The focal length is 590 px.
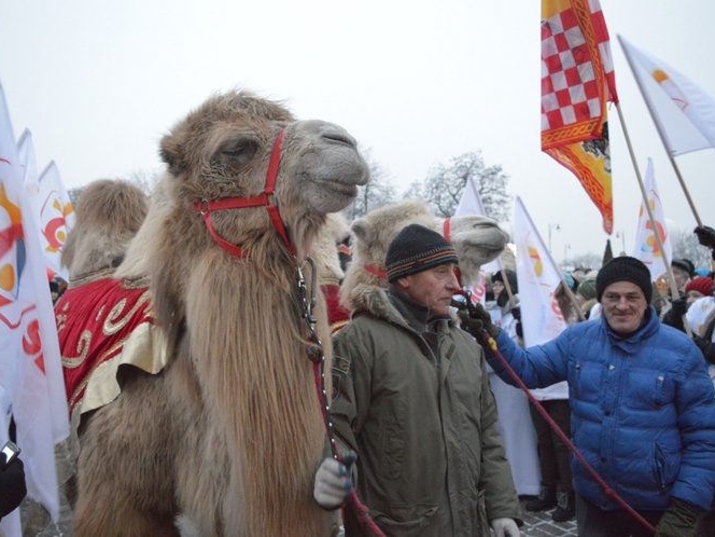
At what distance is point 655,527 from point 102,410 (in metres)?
2.75

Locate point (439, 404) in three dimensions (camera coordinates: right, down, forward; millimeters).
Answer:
(349, 578, 2509)

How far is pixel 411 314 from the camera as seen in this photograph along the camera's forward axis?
2.69 m

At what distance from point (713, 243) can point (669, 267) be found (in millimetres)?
424

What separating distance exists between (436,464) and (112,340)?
65.0 inches

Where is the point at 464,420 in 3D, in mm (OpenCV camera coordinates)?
(461, 652, 2548)

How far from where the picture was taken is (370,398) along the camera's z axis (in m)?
2.51

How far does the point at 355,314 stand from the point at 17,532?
5.16 ft

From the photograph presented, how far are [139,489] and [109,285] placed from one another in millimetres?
1364

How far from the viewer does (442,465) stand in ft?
8.04

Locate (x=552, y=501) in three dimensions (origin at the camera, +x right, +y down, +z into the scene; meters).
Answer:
(1.88, 2.24, 5.70)

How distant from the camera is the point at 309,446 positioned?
212 centimetres

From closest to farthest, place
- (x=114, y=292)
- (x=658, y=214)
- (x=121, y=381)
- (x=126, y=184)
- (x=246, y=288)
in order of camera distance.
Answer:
(x=246, y=288) < (x=121, y=381) < (x=114, y=292) < (x=126, y=184) < (x=658, y=214)

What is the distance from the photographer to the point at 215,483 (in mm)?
2161

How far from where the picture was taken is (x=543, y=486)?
577cm

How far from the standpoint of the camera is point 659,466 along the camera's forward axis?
2.99 metres

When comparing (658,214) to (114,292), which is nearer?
(114,292)

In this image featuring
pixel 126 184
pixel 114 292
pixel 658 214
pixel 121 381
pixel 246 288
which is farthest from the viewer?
pixel 658 214

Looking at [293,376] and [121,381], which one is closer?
[293,376]

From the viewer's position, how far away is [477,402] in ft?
8.72

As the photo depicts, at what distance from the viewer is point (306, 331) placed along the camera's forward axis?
7.10 ft

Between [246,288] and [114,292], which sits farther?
[114,292]

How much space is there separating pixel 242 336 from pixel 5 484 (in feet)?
2.66
